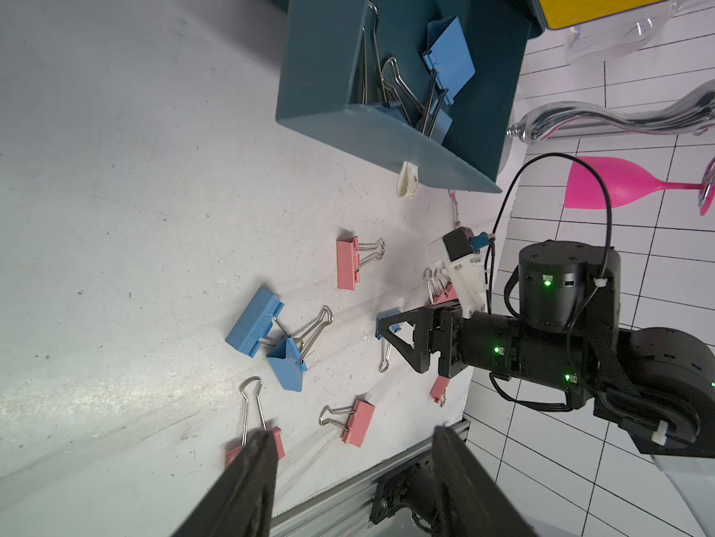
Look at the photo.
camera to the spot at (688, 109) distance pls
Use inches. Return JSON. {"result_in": 15.7}
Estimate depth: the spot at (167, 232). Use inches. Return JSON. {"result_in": 7.8}
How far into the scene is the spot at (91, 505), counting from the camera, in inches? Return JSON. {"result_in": 7.5}
